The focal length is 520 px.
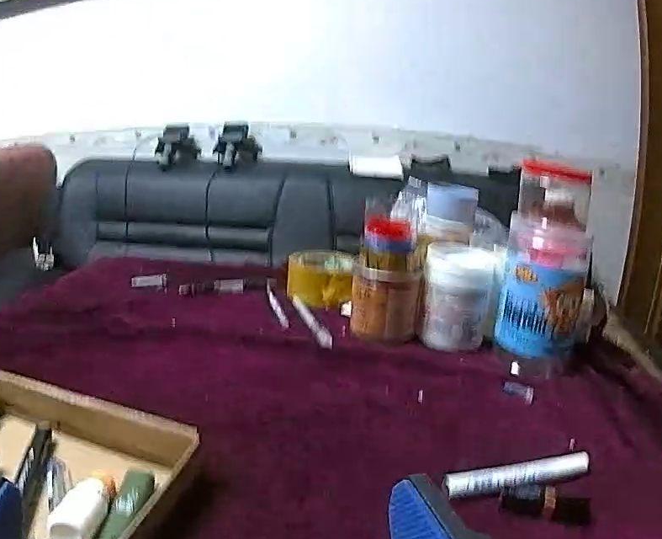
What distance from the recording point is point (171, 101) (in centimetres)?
174.5

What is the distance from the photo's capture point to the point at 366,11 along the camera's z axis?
1.642 metres

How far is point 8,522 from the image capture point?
3.14 inches

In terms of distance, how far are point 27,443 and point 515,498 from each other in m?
0.365

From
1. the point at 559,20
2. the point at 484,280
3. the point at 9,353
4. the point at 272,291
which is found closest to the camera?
the point at 9,353

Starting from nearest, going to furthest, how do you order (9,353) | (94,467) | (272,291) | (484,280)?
(94,467) → (9,353) → (484,280) → (272,291)

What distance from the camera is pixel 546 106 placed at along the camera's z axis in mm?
1688

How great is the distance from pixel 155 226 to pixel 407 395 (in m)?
1.295

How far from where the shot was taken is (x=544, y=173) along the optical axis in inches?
20.14

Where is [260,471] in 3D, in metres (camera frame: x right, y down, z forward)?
(-0.047, 0.143, 0.348)

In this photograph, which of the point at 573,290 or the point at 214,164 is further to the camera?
the point at 214,164

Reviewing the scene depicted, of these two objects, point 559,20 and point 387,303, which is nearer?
point 387,303

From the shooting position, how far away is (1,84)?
172.6 centimetres

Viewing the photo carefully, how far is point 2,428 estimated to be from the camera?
1.121 feet

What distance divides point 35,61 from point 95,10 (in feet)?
1.059

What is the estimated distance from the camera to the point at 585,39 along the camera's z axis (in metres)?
1.611

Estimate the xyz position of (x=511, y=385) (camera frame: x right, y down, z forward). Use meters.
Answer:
(0.190, 0.110, 0.504)

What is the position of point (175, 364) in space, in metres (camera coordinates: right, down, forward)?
(-0.153, 0.093, 0.490)

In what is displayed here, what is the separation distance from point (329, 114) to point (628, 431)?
149.8 centimetres

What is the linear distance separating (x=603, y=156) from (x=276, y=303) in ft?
5.217

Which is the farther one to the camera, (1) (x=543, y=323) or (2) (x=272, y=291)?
(2) (x=272, y=291)

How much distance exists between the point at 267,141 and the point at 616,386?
1485 millimetres

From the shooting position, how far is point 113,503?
276 millimetres
